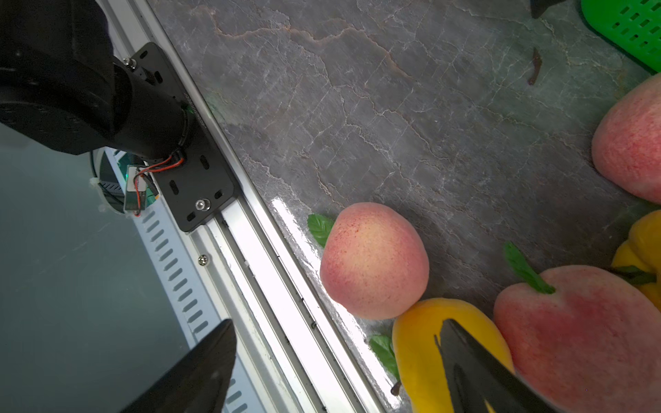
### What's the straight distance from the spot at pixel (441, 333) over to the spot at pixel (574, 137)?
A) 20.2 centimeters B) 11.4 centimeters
A) 20.2 centimeters

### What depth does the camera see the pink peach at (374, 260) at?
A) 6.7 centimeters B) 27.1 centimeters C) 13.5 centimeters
C) 13.5 centimeters

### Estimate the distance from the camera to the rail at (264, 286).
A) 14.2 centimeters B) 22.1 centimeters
B) 22.1 centimeters

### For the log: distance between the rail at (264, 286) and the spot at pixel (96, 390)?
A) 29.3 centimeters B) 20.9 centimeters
B) 20.9 centimeters

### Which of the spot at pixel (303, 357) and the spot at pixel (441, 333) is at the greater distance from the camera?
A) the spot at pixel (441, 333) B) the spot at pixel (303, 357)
B) the spot at pixel (303, 357)

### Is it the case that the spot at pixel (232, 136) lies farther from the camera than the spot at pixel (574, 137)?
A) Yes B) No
A) Yes

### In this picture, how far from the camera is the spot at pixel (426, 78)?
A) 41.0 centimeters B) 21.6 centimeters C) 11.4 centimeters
B) 21.6 centimeters

